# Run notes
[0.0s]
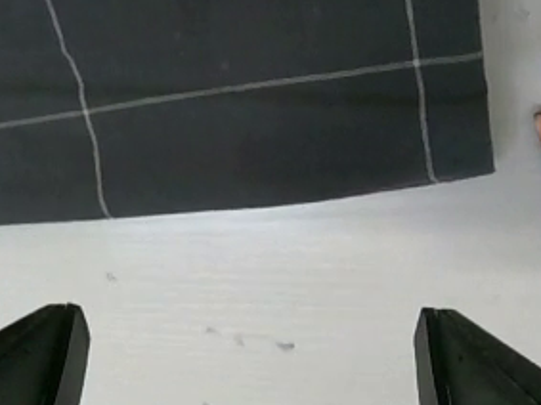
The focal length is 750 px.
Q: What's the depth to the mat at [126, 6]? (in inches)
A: 7.9 inches from the camera.
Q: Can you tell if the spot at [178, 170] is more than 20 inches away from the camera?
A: nope
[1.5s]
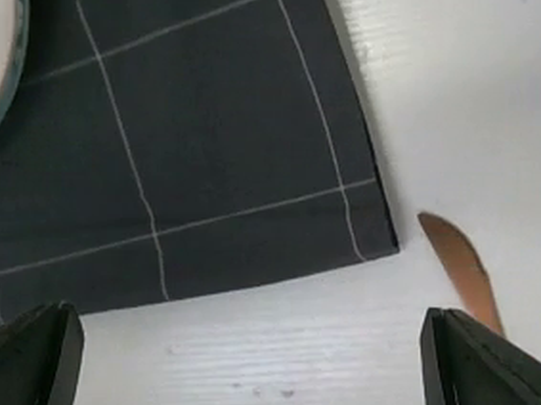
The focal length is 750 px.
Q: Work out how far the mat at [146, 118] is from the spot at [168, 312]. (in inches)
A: Somewhere around 3.8 inches.
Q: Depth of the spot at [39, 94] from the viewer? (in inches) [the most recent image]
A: I'd say 14.1 inches.
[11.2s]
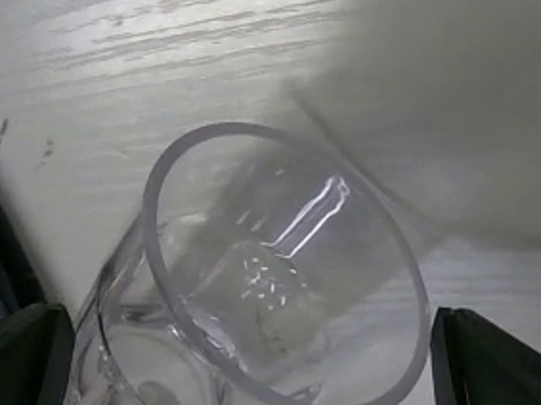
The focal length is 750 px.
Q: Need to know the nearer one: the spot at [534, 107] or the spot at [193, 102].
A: It's the spot at [534, 107].
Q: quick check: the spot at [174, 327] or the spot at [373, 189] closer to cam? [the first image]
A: The spot at [373, 189] is the nearer one.
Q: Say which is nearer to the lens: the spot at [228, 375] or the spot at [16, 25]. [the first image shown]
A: The spot at [16, 25] is nearer.
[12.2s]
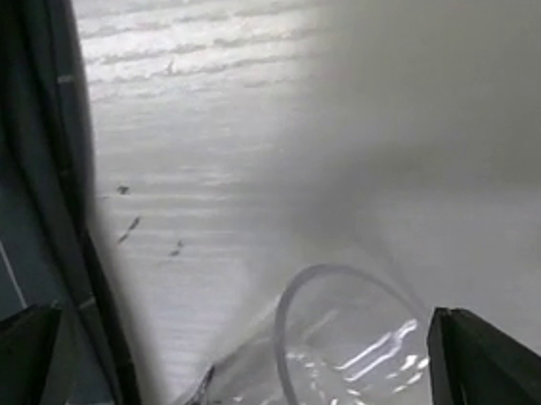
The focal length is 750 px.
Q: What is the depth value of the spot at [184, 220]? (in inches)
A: Somewhere near 8.0 inches.
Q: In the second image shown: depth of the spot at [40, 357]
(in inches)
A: I'd estimate 5.3 inches.
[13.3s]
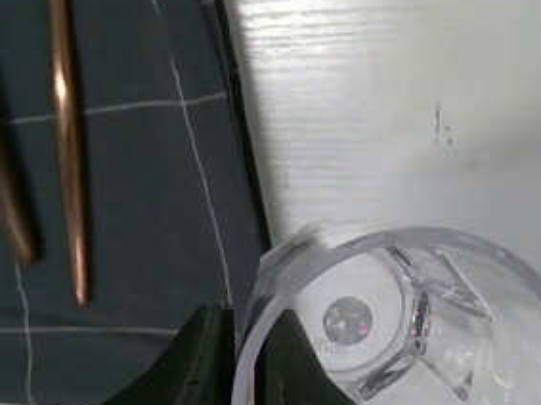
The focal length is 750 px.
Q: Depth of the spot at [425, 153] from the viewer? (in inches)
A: That's 9.7 inches.
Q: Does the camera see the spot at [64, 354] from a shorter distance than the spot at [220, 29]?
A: nope
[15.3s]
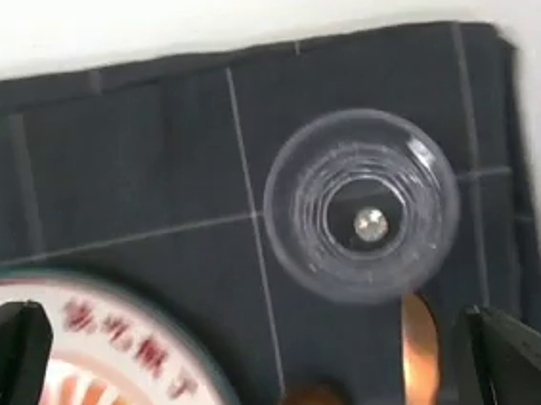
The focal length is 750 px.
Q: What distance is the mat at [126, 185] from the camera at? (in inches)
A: Approximately 13.0 inches.
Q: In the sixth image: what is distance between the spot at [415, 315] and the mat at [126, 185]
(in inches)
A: Roughly 5.3 inches in a straight line.
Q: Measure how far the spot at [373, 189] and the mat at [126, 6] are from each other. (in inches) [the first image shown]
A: Roughly 3.2 inches.
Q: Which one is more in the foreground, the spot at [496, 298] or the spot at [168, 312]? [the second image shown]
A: The spot at [496, 298] is nearer.
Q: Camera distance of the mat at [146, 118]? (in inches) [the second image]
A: It's 13.6 inches away.
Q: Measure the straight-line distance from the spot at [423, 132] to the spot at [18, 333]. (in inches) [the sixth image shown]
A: Estimated: 8.3 inches.
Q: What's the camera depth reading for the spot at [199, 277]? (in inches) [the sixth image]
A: I'd say 12.7 inches.
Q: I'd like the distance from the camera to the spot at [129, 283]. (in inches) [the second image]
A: 14.4 inches or so.
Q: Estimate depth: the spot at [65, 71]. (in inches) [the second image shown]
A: Looks like 13.8 inches.
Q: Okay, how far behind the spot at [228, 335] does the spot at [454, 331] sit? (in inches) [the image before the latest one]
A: 2.1 inches behind.
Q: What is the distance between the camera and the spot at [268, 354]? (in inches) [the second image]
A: I'd estimate 14.3 inches.
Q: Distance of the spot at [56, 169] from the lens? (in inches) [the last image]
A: It's about 13.2 inches away.
